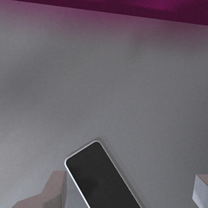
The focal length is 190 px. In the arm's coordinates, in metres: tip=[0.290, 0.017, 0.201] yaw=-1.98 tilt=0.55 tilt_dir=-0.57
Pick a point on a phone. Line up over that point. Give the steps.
Phone: at (99, 178)
Going straight down, the gripper lands at: (93, 176)
Error right in the image ≈ 0.010 m
Error up in the image ≈ -0.003 m
Image right, in the arm's axes = (cos(yaw), sin(yaw)) = (cos(-1.98), sin(-1.98)) = (-0.398, -0.917)
Image up, in the arm's axes = (-sin(yaw), cos(yaw)) = (0.917, -0.398)
Move = error right × image right + error up × image up = 0.010 × (-0.398, -0.917) + (-0.003) × (0.917, -0.398) = (-0.007, -0.008) m
Goal = tip + move = (0.290, 0.017) + (-0.007, -0.008) = (0.283, 0.009) m
Length of the move = √((-0.007)² + (-0.008)²) = 0.011 m
Lined up to begin with (within 0.02 m)? 0.011 < 0.02, so yes
